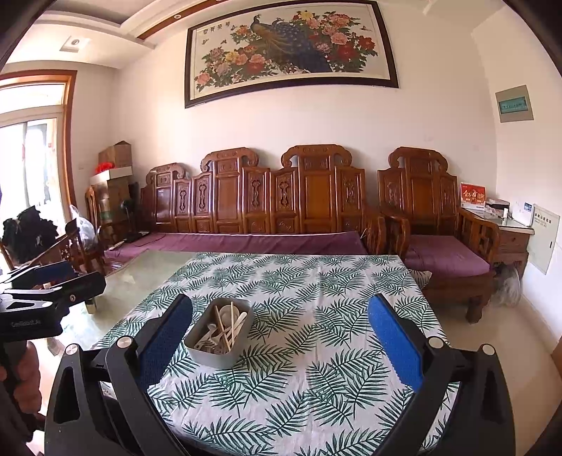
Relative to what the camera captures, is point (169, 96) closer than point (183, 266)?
No

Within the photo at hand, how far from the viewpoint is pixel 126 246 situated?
149.9 centimetres

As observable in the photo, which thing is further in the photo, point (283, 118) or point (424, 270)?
point (283, 118)

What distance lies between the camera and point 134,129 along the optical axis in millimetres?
1803

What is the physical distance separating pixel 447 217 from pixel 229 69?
213.0 centimetres

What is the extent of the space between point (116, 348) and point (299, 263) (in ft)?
2.762

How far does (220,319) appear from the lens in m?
0.528

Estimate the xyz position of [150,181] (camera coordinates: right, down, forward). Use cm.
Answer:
(-131.2, -47.9, 187.9)

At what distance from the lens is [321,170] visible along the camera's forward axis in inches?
60.16

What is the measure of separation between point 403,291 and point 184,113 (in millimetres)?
2085

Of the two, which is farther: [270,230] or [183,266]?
[270,230]

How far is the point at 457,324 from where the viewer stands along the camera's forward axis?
2.603 feet

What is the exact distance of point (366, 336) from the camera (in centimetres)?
46.6

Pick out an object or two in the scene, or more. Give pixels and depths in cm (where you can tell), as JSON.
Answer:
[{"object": "carved wooden bench", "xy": [267, 207], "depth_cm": 163.5}, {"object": "peacock painting", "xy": [288, 48]}]

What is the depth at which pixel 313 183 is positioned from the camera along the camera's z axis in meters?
1.549

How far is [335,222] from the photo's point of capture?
152.8cm

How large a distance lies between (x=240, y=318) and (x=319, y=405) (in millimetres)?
307

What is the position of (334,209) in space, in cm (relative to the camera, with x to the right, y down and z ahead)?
(38.5, -13.5, 152.4)
